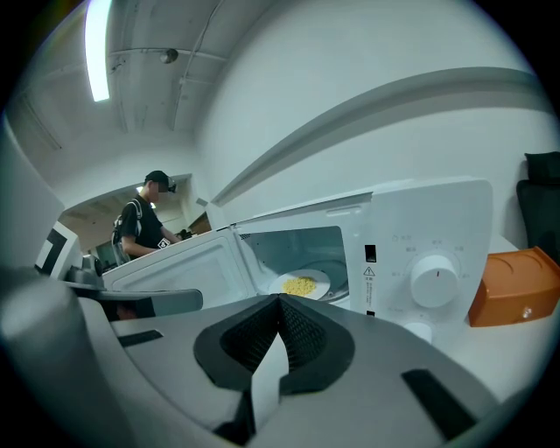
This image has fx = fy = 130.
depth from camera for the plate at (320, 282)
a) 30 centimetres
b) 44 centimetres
a) 30 centimetres
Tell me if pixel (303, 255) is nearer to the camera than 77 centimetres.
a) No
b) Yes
b) Yes
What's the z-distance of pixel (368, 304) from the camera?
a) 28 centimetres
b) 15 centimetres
b) 15 centimetres
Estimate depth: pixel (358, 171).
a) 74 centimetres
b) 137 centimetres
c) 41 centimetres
a) 74 centimetres
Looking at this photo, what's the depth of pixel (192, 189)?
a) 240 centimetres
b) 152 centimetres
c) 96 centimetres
a) 240 centimetres
